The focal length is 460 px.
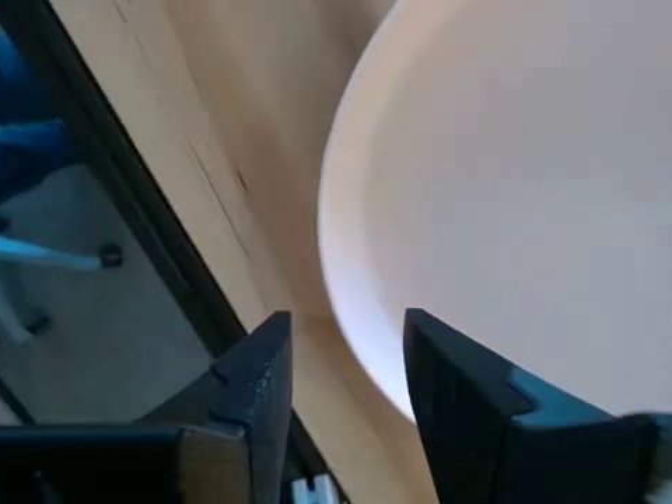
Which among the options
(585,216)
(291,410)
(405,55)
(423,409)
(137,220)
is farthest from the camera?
(291,410)

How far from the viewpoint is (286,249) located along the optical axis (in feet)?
0.563

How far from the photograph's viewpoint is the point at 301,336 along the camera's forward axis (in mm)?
185

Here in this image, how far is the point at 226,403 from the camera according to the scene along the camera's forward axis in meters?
0.062

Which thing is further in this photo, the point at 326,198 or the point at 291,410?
the point at 291,410

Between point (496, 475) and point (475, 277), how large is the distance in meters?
0.102

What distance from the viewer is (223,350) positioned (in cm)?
19.5

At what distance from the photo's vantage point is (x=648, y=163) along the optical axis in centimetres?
14.0

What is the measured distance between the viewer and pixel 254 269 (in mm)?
177

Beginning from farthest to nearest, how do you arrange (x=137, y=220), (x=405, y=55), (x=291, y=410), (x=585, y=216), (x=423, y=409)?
(x=291, y=410) > (x=137, y=220) > (x=585, y=216) > (x=405, y=55) > (x=423, y=409)

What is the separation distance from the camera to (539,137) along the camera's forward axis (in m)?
0.142

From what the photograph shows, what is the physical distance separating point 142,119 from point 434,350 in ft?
0.445

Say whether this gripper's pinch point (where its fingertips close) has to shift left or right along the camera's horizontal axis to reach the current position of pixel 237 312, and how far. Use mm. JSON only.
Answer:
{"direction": "left", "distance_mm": 45}

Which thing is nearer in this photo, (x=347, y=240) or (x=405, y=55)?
(x=405, y=55)

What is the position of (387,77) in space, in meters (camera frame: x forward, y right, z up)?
(0.129, 0.014, 0.049)

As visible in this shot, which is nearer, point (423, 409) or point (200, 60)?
point (423, 409)

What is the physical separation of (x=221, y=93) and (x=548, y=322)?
0.138m

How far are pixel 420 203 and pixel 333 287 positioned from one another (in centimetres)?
4.0

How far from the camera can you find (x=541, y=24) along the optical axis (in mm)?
127

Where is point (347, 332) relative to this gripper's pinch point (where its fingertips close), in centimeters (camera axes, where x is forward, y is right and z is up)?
(4.6, 0.0, -0.8)

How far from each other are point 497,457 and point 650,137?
117 mm

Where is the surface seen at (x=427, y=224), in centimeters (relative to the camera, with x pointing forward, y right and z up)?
(15.6, 3.1, 0.9)

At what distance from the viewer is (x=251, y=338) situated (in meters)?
0.086

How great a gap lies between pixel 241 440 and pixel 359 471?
6.97 inches

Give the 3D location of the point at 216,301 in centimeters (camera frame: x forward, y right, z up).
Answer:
(18.6, -5.0, -2.1)

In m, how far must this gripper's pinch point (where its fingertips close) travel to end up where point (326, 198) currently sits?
0.048

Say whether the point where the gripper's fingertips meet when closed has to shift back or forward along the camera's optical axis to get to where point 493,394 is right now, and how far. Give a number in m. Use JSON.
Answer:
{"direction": "back", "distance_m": 0.042}
